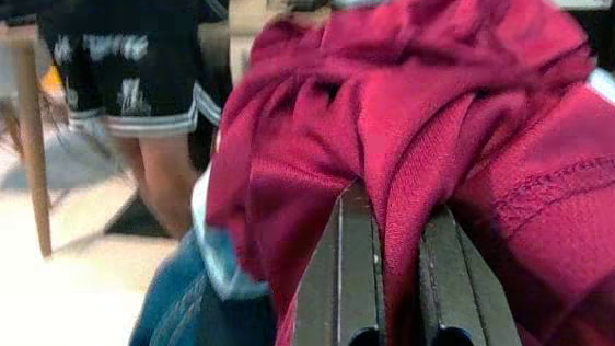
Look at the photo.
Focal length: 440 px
The width across the cloth located at <135, 81> works out to 8.0 inches.
In terms of distance to the camera, between the red garment and the cloth located at <135, 81> the larger belongs to the cloth.
The estimated distance from the red garment located at <443, 94> to the cloth located at <135, 81> is 35.1 inches.
The longest side of the cloth located at <135, 81> is approximately 11.4 inches.
